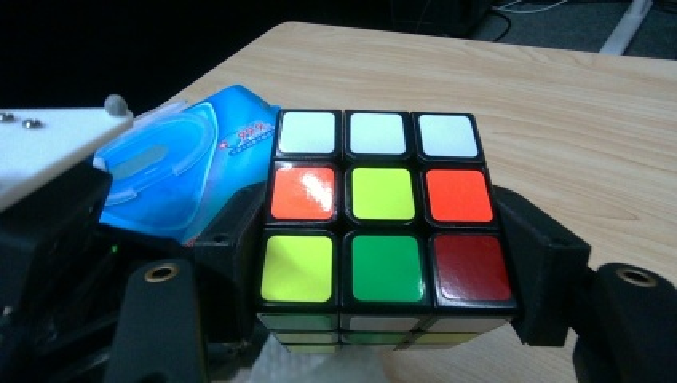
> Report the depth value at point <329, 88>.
39.5 centimetres
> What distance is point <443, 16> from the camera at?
149.3 centimetres
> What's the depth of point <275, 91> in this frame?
41.8 centimetres
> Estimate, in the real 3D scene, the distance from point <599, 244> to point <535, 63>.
21.1 centimetres
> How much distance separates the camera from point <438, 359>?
18.5 centimetres
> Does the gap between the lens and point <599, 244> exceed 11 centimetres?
yep
